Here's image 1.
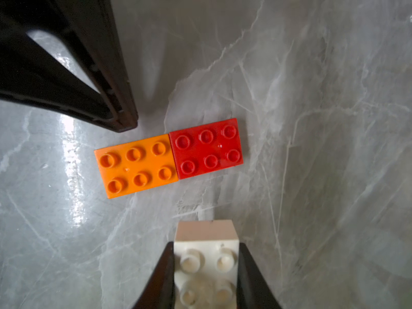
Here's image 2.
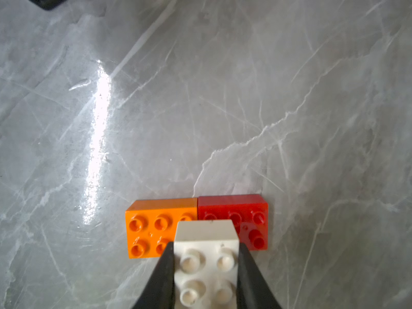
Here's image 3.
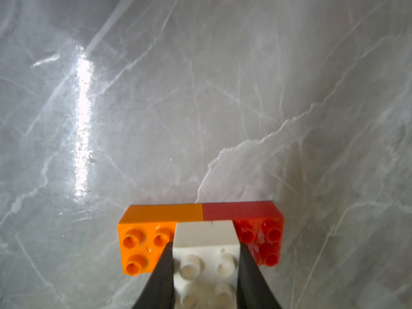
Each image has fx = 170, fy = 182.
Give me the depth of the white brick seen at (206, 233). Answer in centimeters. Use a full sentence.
The white brick seen at (206, 233) is at a depth of 9.0 cm.
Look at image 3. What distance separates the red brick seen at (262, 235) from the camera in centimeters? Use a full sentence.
From the lens, the red brick seen at (262, 235) is about 10.4 cm away.
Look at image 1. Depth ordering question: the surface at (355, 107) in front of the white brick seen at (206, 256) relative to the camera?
No.
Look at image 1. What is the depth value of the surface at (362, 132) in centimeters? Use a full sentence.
In camera coordinates, the surface at (362, 132) has a depth of 16.1 cm.
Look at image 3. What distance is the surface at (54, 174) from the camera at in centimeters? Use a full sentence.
Measured from the camera, the surface at (54, 174) is 10.5 cm away.
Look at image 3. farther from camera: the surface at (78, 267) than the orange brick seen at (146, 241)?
Yes.
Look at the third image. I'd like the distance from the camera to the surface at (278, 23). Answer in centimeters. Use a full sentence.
From the lens, the surface at (278, 23) is about 9.6 cm away.
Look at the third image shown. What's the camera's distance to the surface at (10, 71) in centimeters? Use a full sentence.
The surface at (10, 71) lies at roughly 9.1 cm from the camera.
